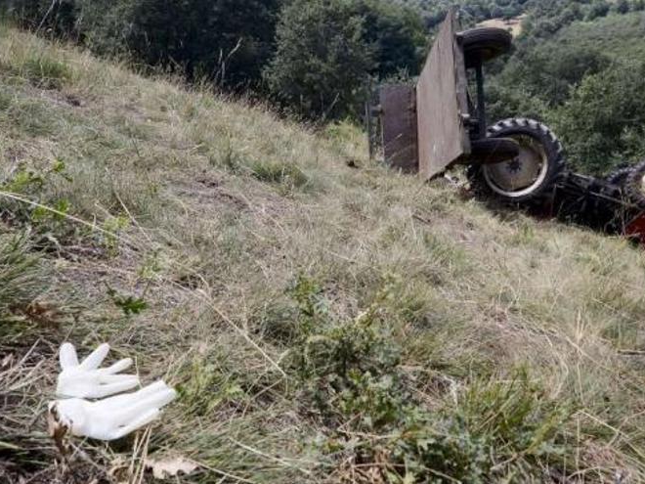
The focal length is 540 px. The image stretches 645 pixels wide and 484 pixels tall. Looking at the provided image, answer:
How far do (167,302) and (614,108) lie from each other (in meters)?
27.7

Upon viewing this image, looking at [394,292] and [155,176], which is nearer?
[394,292]

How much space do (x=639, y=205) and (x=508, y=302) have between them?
4.41 metres

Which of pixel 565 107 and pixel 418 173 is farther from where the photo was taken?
pixel 565 107

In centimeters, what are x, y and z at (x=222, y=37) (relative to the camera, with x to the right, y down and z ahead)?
(-513, -1046, 2787)

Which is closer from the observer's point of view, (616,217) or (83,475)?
(83,475)

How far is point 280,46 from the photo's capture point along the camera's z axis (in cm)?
2619

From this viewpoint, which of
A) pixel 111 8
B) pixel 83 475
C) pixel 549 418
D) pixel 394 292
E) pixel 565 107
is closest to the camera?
pixel 83 475

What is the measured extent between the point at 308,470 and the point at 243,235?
1430 millimetres

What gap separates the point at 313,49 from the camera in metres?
25.9

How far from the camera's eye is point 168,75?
710cm

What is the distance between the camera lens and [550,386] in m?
1.77

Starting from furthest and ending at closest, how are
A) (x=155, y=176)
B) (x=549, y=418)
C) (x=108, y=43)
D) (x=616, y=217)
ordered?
(x=108, y=43)
(x=616, y=217)
(x=155, y=176)
(x=549, y=418)

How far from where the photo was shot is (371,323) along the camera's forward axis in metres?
1.78

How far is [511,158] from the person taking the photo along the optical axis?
17.9 feet

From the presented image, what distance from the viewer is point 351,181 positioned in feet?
15.1

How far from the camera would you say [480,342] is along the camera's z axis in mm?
2068

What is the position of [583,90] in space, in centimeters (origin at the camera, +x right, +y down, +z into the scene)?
(1299, -752, 2673)

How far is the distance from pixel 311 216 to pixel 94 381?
205cm

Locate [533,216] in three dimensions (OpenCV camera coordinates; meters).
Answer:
(2.25, -0.27, 5.76)

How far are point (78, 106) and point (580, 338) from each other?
12.4 feet

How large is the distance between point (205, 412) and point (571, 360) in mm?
1440

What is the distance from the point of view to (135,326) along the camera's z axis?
1.53 m
